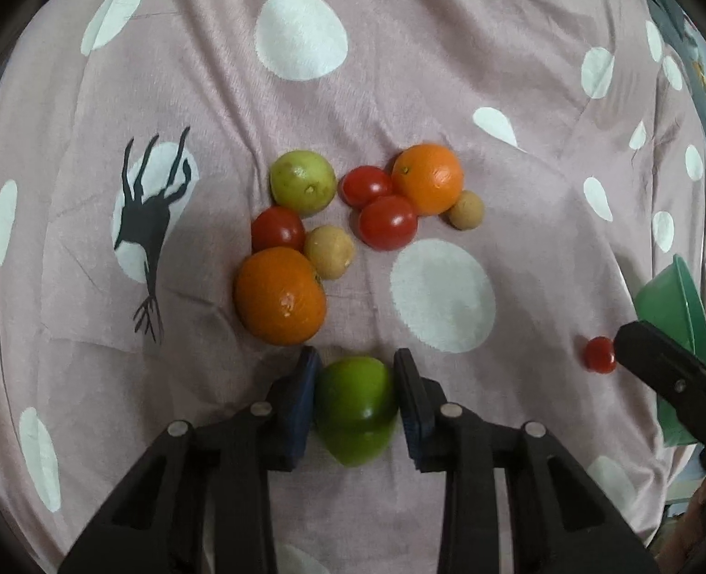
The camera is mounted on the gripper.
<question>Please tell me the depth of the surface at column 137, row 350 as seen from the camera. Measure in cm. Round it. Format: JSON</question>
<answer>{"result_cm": 10}</answer>
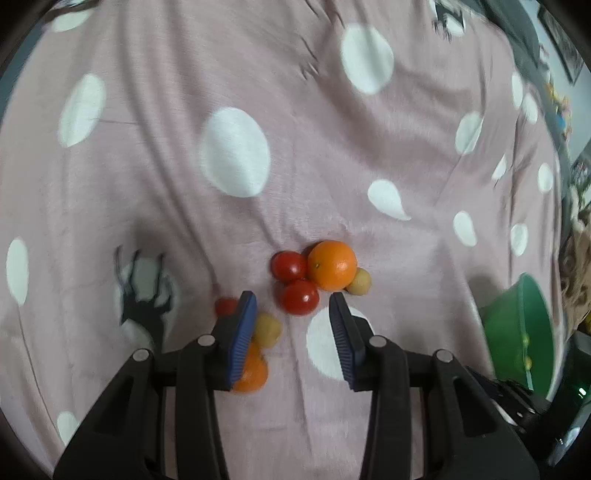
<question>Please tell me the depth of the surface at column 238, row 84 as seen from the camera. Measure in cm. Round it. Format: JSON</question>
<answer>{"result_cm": 15}</answer>
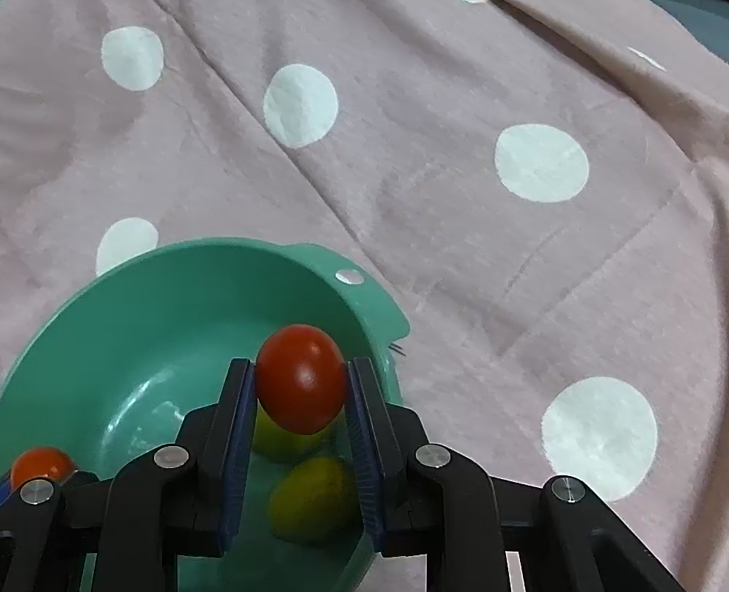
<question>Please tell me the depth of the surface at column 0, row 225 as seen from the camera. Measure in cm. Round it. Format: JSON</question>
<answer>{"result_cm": 30}</answer>
